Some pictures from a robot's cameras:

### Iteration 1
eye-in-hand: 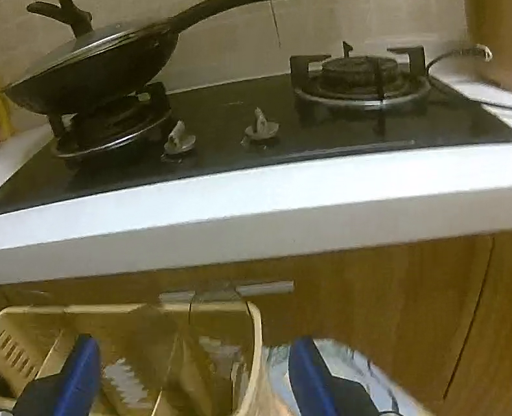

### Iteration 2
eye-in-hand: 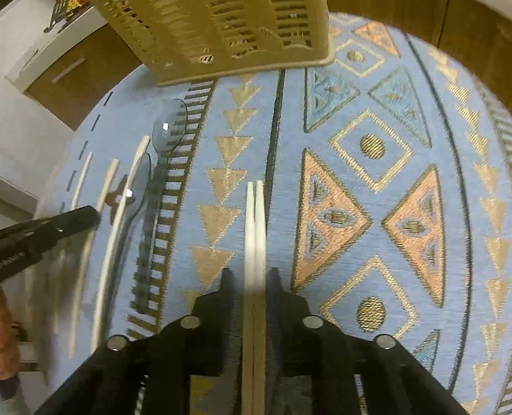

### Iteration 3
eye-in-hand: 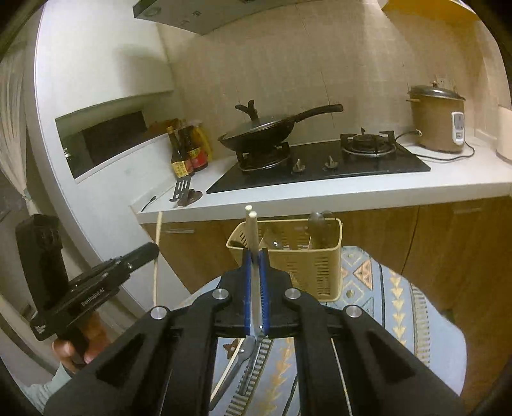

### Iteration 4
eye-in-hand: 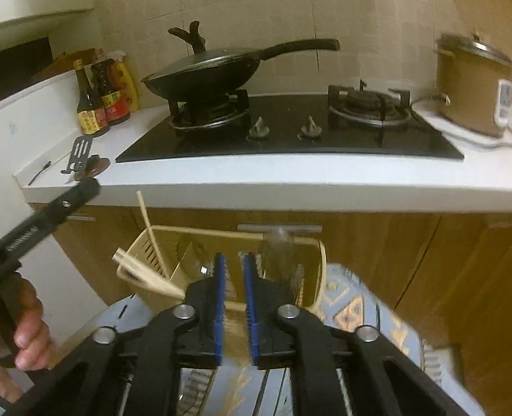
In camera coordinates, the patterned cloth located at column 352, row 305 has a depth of 0.31 m.
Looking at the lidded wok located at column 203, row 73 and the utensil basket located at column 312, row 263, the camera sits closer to the utensil basket.
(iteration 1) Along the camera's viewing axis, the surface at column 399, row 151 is 0.40 m out.
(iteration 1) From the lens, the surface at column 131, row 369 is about 0.24 m away.
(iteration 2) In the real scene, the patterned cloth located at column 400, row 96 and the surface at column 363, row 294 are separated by 0.15 m, point to point.
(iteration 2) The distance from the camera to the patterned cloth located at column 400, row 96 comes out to 0.15 m.
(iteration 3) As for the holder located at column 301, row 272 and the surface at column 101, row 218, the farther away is the surface at column 101, row 218.
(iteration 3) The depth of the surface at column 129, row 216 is 0.69 m.
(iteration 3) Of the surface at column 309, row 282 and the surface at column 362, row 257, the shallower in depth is the surface at column 309, row 282.
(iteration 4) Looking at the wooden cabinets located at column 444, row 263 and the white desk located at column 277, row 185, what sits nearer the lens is the white desk.
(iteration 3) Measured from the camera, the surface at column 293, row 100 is 0.85 m away.
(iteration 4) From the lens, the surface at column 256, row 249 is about 0.24 m away.
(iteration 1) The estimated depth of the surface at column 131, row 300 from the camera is 0.42 m.
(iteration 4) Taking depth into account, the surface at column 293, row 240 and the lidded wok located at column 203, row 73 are 0.41 m apart.
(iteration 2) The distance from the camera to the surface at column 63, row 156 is 0.25 m.
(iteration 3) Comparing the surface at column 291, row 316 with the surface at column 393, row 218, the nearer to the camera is the surface at column 291, row 316.
